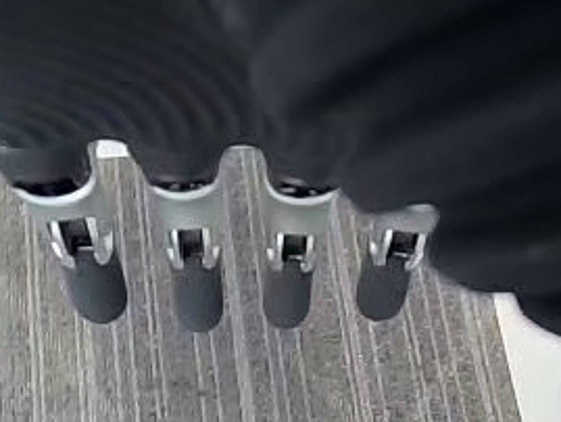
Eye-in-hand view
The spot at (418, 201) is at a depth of 8cm.
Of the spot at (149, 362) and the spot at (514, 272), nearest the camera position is the spot at (514, 272).
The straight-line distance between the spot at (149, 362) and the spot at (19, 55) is 52cm.
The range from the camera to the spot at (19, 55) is 8cm.
